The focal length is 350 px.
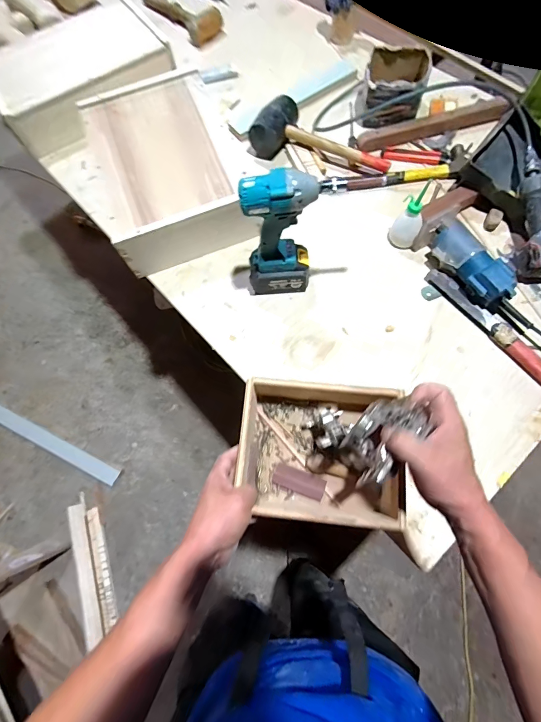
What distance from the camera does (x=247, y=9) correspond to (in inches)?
50.19

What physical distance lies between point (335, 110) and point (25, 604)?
6.479 feet

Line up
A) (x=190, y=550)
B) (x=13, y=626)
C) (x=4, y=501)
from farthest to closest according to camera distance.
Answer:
(x=4, y=501), (x=13, y=626), (x=190, y=550)

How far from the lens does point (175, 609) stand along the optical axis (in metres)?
0.348

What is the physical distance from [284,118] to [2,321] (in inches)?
64.94

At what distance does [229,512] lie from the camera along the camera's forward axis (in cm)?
38.5

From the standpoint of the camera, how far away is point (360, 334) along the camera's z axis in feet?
2.357

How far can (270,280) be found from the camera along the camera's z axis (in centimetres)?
72.1

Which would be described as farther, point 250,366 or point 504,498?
point 504,498

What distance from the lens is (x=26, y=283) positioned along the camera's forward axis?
6.038ft

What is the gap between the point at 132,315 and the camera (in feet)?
5.826

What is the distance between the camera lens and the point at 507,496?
1372mm

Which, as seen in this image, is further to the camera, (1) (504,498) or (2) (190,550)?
(1) (504,498)

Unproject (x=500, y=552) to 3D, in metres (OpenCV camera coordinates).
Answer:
(0.210, 0.175, 0.323)

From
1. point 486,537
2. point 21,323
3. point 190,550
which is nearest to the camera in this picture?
point 486,537

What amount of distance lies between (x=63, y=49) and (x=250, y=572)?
5.863 ft

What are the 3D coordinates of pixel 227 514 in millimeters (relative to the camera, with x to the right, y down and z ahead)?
(-47, 167, 383)

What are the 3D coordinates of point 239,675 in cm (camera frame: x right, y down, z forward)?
(-3.6, 36.4, 40.8)

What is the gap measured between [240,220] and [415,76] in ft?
1.999

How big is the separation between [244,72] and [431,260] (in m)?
0.879

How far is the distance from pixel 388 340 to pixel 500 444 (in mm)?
268

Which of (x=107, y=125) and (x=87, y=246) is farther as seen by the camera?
(x=87, y=246)

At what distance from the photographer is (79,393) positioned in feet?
5.113
